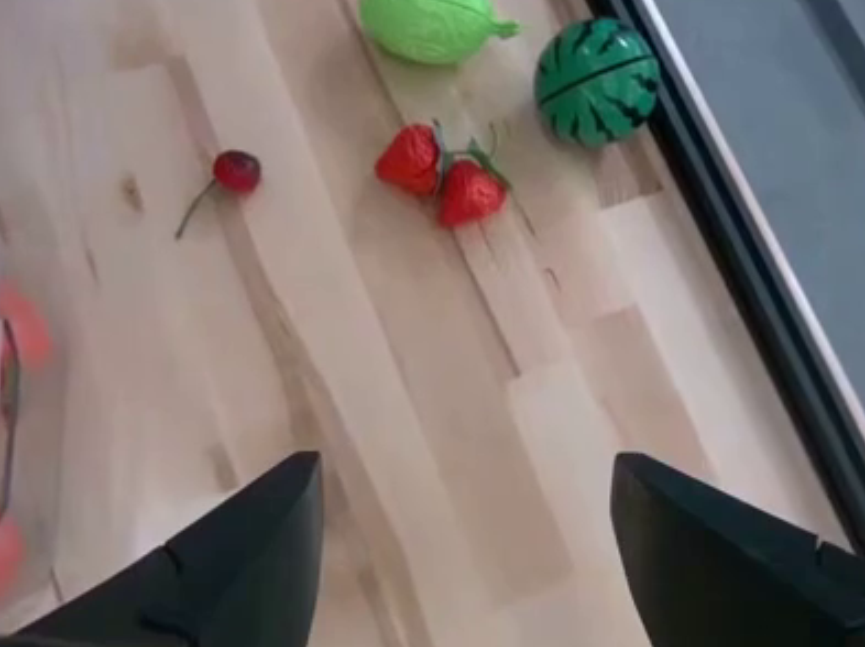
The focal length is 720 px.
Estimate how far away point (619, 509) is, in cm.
10.6
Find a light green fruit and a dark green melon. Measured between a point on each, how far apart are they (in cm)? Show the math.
Light green fruit: pixel (432, 12), depth ≈ 35.3 cm
Dark green melon: pixel (593, 82), depth ≈ 34.4 cm
Difference in the image plane ≈ 8.6 cm
Depth difference = 35.3 − 34.4 = 0.9 cm
Straight-line distance = √(difference in the image plane² + depth difference²) = √(8.6² + 0.9²) = 8.6 cm
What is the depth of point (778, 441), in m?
0.37
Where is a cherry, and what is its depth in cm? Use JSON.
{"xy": [232, 174], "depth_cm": 34.5}
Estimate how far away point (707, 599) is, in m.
0.08
